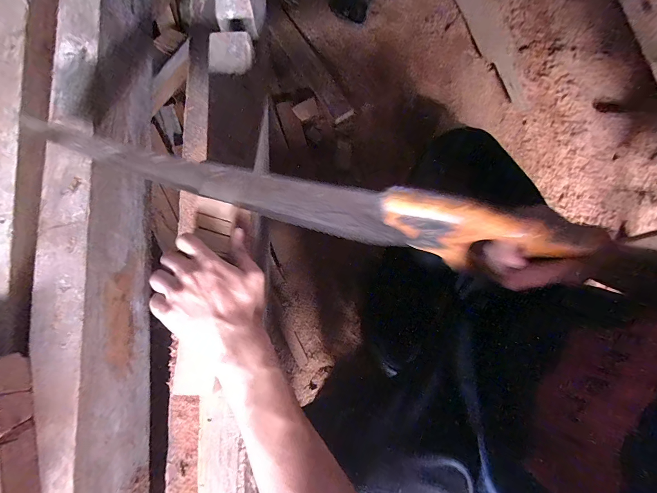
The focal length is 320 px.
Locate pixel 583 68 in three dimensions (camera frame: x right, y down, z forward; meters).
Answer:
(0.729, -0.508, 0.912)

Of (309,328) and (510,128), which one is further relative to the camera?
(510,128)

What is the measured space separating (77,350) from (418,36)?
1.057m

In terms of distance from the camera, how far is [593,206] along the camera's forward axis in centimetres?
79.9

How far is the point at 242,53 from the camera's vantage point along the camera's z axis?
39.9cm

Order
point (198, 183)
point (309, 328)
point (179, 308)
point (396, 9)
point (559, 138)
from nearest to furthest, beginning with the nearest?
point (179, 308)
point (198, 183)
point (309, 328)
point (559, 138)
point (396, 9)

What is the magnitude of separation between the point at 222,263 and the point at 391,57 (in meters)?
0.830

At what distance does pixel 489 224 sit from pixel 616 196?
0.829 m

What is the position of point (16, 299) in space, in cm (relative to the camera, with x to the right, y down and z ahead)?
(-32.0, 5.5, 32.7)

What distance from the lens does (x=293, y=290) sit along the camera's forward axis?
71.4 centimetres

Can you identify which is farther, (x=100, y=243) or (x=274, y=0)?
(x=274, y=0)

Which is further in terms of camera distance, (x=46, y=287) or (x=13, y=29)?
(x=13, y=29)

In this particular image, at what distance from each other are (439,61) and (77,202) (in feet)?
3.016

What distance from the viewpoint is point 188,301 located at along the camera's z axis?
0.900ft

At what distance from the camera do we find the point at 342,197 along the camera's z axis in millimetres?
261

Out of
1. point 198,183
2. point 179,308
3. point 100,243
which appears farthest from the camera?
point 100,243

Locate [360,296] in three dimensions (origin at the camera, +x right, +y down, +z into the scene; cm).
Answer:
(7.4, 11.5, 74.0)

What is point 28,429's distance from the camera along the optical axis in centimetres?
29.3

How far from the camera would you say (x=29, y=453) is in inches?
11.33

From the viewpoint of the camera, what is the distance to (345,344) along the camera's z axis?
2.301ft

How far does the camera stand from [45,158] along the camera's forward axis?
0.362 metres

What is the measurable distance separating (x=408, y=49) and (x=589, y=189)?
1.992ft

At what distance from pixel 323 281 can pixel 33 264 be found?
1.662 ft
